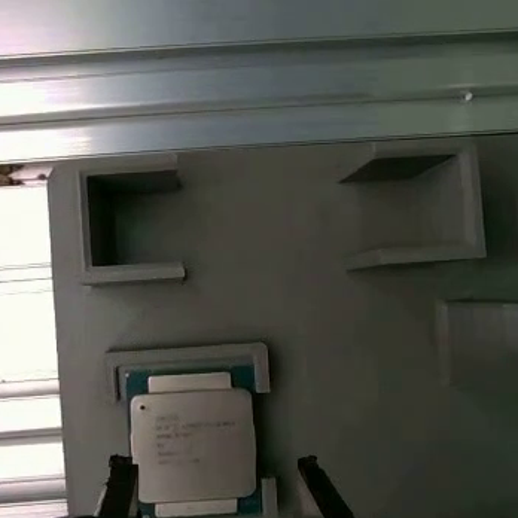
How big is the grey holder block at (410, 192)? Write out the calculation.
True size ≈ 3.7 cm
Opposite edges: (407, 143), (416, 262)
Size in pixels = √((416 − 407)² + (262 − 143)²) = 119 px
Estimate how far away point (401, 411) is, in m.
0.22
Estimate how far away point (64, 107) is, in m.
0.22
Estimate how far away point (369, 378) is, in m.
0.22
